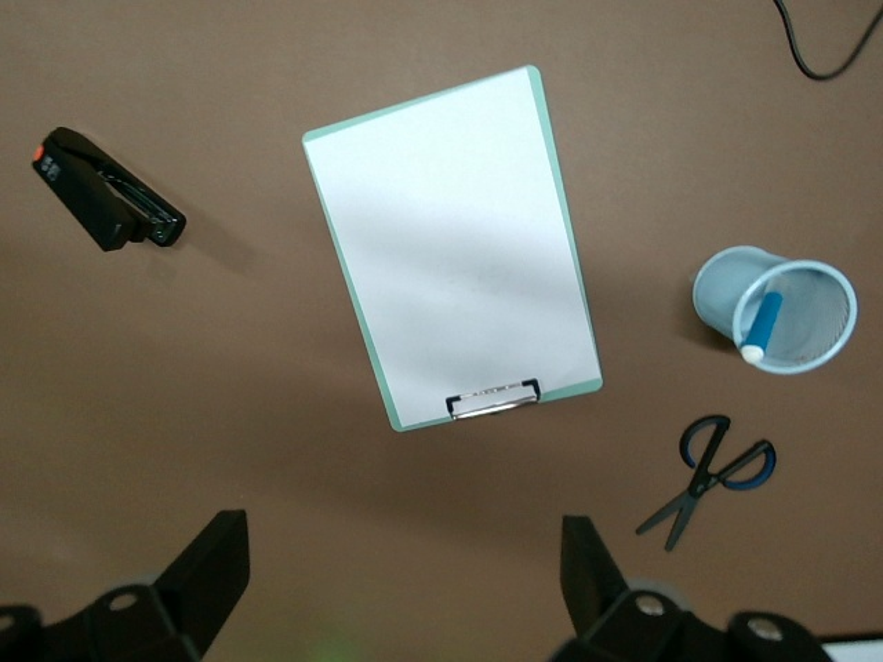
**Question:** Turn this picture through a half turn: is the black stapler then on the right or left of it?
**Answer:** right

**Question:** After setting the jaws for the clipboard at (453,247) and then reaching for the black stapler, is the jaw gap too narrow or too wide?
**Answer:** too wide

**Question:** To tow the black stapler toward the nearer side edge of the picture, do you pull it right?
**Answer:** no

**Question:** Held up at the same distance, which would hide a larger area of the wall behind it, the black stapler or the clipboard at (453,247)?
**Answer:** the clipboard

